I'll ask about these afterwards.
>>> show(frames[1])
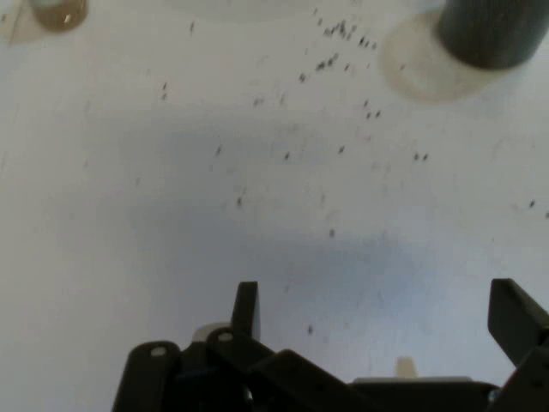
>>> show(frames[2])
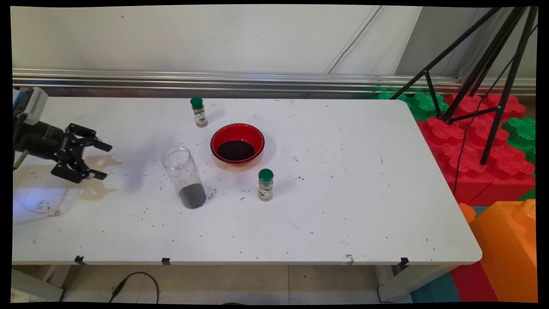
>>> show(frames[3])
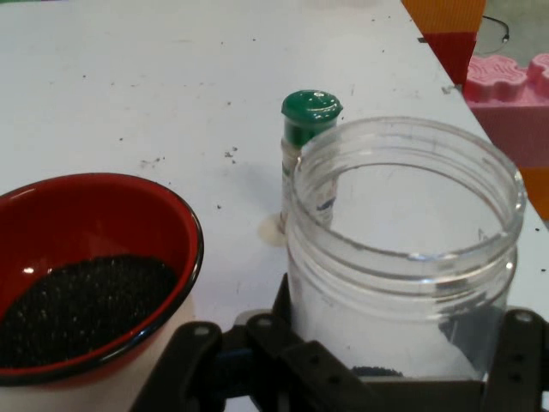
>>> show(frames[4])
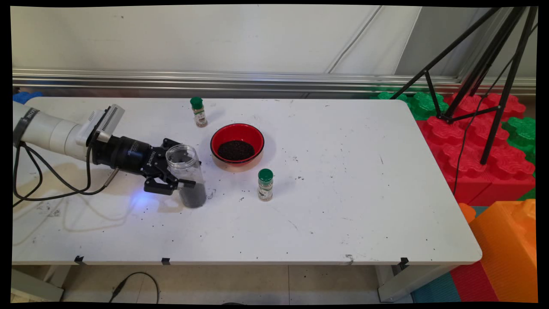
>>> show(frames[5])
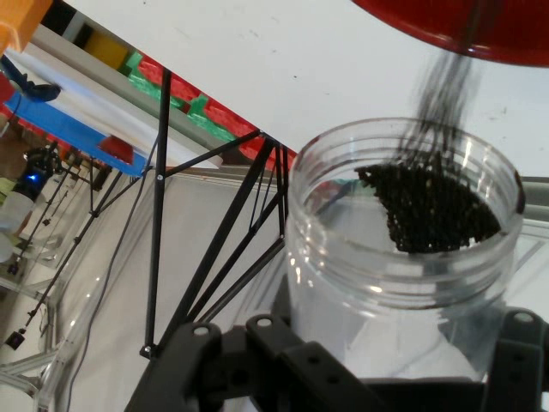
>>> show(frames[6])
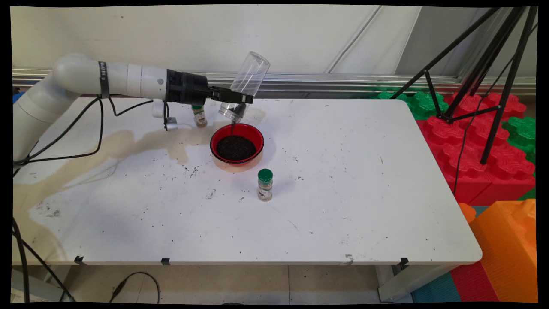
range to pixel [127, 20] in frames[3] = 0.706 m
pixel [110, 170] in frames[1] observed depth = 0.324 m
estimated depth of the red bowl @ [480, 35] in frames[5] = 0.213 m
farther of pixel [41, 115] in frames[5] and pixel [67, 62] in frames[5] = Pixel [41, 115] in frames[5]
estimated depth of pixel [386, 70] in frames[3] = 0.575 m
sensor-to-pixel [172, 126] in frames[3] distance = 0.502 m
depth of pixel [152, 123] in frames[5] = 1.226 m
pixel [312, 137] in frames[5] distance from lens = 0.670 m
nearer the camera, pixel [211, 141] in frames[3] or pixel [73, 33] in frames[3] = Pixel [211, 141] in frames[3]
